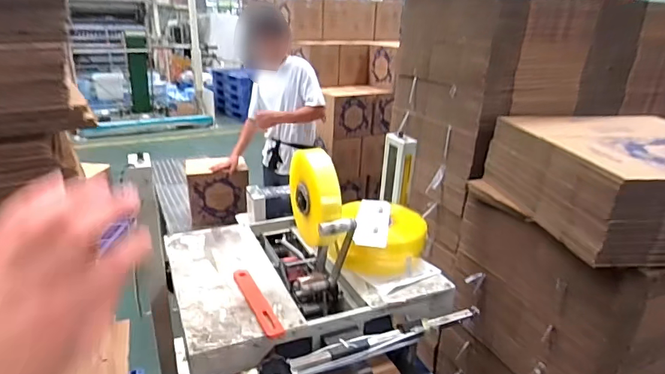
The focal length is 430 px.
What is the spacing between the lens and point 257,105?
2583 mm

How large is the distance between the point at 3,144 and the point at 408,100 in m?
1.759

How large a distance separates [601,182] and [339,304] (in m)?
0.701

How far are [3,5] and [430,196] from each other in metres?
1.647

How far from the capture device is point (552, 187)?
123.0cm

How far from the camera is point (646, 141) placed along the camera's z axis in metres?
1.289

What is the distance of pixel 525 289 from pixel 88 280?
1.455 meters

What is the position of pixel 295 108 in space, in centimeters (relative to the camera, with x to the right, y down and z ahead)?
(-20.2, -42.4, 233.3)

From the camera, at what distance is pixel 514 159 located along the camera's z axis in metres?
1.418

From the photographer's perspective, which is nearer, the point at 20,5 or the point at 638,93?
the point at 20,5

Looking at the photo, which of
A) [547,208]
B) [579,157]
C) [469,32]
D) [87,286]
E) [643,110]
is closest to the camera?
[87,286]

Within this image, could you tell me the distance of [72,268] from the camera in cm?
24.9

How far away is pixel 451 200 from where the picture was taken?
1751mm

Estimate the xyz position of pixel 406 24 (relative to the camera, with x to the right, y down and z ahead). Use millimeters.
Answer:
(323, -715, 1931)

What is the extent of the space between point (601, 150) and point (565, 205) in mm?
171

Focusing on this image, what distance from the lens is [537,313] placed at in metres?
1.434

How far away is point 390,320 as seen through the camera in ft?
3.554

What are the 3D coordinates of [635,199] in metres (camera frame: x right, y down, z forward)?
(0.733, 0.032, 1.074)

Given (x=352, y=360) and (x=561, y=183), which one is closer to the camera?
(x=352, y=360)

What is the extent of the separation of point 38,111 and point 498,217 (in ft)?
4.721

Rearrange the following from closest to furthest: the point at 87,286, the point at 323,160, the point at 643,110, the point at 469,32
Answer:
the point at 87,286 < the point at 323,160 < the point at 469,32 < the point at 643,110

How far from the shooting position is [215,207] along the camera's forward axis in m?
2.561

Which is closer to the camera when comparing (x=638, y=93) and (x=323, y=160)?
(x=323, y=160)
